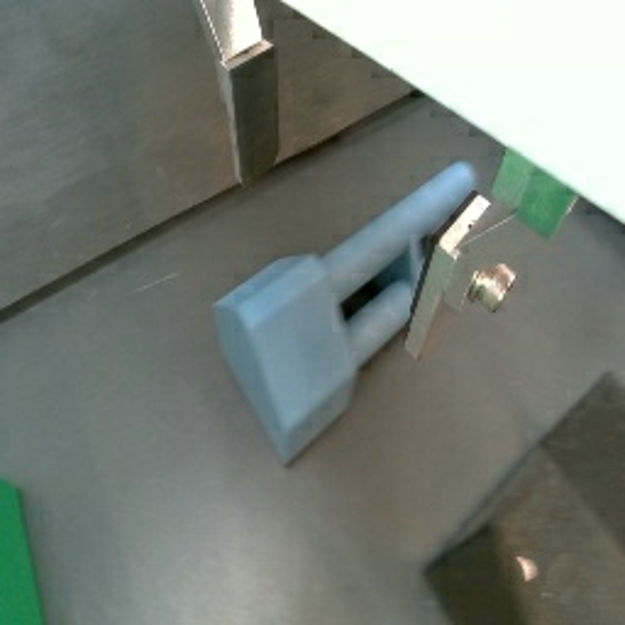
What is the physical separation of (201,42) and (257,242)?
102 millimetres

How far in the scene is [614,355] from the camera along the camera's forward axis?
218 millimetres

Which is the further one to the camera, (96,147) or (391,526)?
(96,147)

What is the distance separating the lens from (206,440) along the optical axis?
19.4 cm

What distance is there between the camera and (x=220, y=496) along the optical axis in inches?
7.19

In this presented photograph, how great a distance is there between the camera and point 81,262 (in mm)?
232

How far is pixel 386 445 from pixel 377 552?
0.039 m

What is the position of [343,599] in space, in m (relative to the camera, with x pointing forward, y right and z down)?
(0.165, 0.016, 0.092)

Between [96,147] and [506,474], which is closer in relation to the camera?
[506,474]

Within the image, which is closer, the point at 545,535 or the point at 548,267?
the point at 545,535

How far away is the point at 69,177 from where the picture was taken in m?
0.224

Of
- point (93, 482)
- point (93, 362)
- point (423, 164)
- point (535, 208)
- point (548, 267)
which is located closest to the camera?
point (535, 208)

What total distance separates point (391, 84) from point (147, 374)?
24.5 centimetres

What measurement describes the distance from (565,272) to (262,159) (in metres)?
0.204

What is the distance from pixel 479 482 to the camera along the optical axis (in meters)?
0.187

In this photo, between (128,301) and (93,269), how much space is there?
32 millimetres

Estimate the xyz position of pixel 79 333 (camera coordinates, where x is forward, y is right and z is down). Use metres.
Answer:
(0.221, -0.132, 0.008)

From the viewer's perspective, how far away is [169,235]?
0.833 feet

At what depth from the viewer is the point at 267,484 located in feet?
0.609

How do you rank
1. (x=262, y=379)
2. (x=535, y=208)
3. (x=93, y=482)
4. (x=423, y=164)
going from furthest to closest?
(x=423, y=164) → (x=93, y=482) → (x=262, y=379) → (x=535, y=208)

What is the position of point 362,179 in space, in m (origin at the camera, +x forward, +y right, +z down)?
(0.279, 0.042, -0.074)

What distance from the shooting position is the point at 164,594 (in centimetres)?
16.5

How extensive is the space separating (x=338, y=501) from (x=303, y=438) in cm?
2.9
